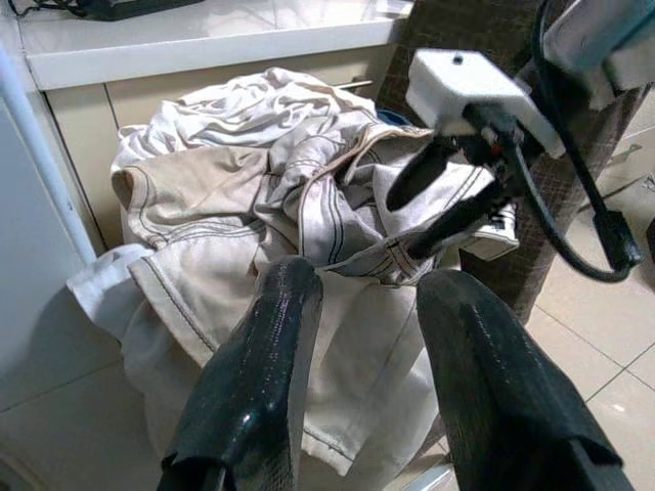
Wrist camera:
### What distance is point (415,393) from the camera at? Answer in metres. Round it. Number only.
0.33

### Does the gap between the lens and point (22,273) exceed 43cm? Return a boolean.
false

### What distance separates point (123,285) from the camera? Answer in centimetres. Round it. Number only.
29

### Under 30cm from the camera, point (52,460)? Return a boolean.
false

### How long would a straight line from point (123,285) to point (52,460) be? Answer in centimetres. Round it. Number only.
28

